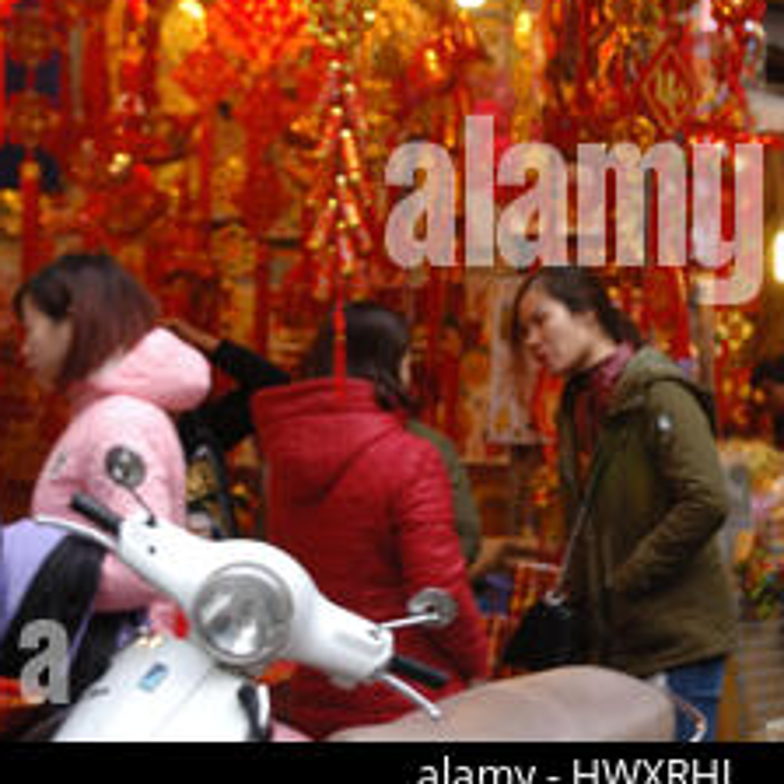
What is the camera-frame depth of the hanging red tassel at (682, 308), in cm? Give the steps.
Edge pixels: (683, 269), (684, 358)
Actual size parallel to the image plane: about 31.7 cm
Apparent size = sqrt((684 - 683)^2 + (358 - 269)^2) = 89 px
Focal length: about 1860 px
Distance = focal length * actual size / apparent size = 1860 * 31.7 / 89 = 662.5 cm
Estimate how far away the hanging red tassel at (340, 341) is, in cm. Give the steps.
Edge pixels: (339, 278), (338, 391)
Actual size parallel to the image plane: about 25.6 cm
Apparent size = sqrt((339 - 338)^2 + (391 - 278)^2) = 113 px
Distance = focal length * actual size / apparent size = 1860 * 25.6 / 113 = 421.4 cm
